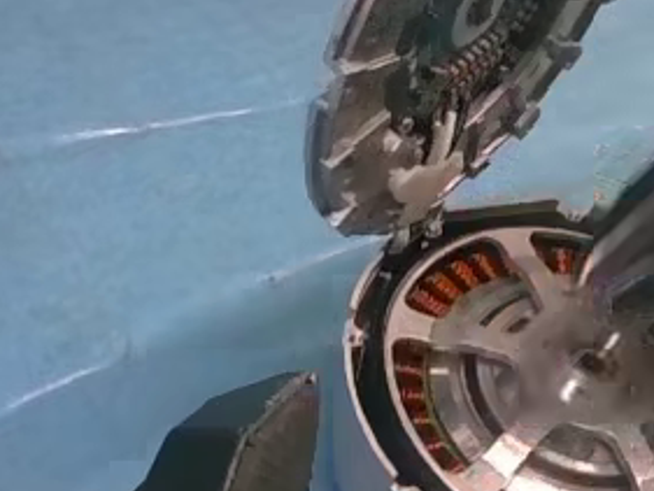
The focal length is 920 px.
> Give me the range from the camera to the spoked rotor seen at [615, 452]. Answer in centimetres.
15.5
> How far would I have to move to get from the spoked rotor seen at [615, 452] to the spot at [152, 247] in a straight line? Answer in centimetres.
12.0
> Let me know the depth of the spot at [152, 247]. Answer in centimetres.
22.4
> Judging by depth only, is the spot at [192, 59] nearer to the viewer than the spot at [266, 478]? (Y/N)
N.
